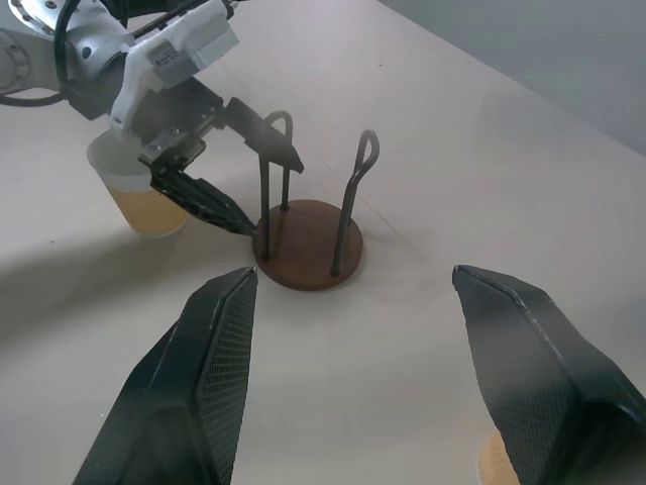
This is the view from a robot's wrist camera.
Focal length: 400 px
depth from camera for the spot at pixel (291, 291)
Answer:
around 352 millimetres
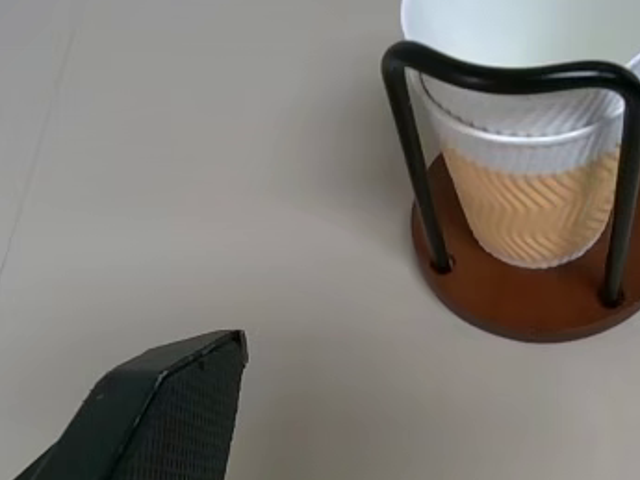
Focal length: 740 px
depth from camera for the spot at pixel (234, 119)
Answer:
around 358 millimetres
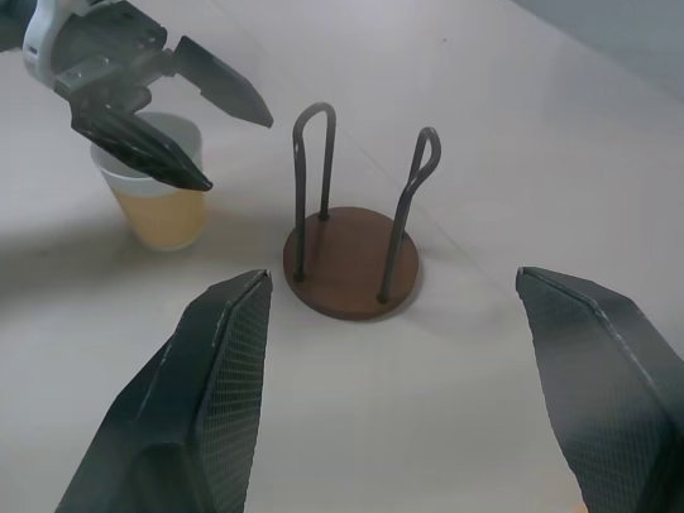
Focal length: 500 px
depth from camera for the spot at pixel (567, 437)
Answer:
around 82 millimetres
